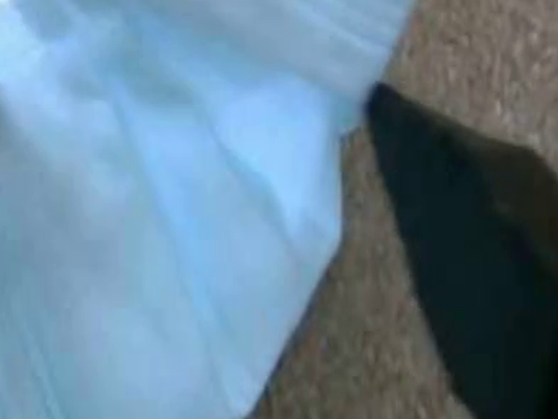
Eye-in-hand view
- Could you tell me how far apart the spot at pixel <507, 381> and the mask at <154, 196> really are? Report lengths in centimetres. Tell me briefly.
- About 6.9 centimetres.
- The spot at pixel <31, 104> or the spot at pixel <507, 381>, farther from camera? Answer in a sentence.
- The spot at pixel <31, 104> lies farther out.
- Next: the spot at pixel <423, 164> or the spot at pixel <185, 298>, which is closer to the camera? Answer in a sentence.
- The spot at pixel <423, 164> sits closer.
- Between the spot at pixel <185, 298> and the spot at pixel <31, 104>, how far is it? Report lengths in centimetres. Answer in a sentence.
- They're about 4.3 centimetres apart.
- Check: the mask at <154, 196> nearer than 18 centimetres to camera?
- Yes
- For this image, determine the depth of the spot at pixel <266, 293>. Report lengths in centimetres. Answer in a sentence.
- The spot at pixel <266, 293> sits about 14.1 centimetres away.
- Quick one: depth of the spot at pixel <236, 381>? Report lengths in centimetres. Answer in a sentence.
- The depth is 13.8 centimetres.
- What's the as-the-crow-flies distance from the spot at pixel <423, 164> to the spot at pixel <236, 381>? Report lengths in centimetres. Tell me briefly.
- Around 4.9 centimetres, point to point.
